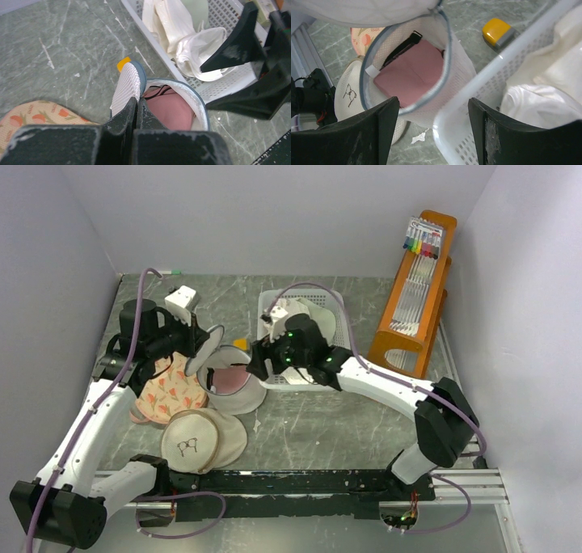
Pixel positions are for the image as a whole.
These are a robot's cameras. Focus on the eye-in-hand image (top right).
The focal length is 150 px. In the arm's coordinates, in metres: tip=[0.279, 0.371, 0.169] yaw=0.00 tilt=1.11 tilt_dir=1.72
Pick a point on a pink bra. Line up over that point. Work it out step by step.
Pink bra: at (411, 70)
Spot straight below the gripper: (446, 104)
Error right in the picture ~ -0.062 m
Error up in the picture ~ 0.056 m
Picture right, in the arm's axes = (cos(yaw), sin(yaw)) = (cos(0.00), sin(0.00)) = (1.000, 0.000)
Picture up, in the arm's axes = (-sin(yaw), cos(yaw)) = (0.000, 1.000)
Move = error right * picture right + error up * picture up = -0.062 * (1.000, 0.000) + 0.056 * (0.000, 1.000) = (-0.062, 0.056) m
Target = tip + move = (0.279, 0.371) + (-0.062, 0.056) = (0.217, 0.427) m
Distance to move = sqrt((-0.062)**2 + 0.056**2) = 0.084 m
Lined up before the move (within 0.02 m)? 0.084 >= 0.02, so no
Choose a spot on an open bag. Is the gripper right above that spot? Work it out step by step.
Open bag: at (456, 68)
Spot straight below the gripper: (446, 104)
Error right in the picture ~ 0.017 m
Error up in the picture ~ 0.043 m
Picture right, in the arm's axes = (cos(yaw), sin(yaw)) = (cos(0.00), sin(0.00)) = (1.000, 0.000)
Picture up, in the arm's axes = (-sin(yaw), cos(yaw)) = (0.000, 1.000)
Move = error right * picture right + error up * picture up = 0.017 * (1.000, 0.000) + 0.043 * (0.000, 1.000) = (0.017, 0.043) m
Target = tip + move = (0.279, 0.371) + (0.017, 0.043) = (0.296, 0.414) m
Distance to move = sqrt(0.017**2 + 0.043**2) = 0.046 m
Lined up (within 0.02 m)? 0.046 >= 0.02, so no
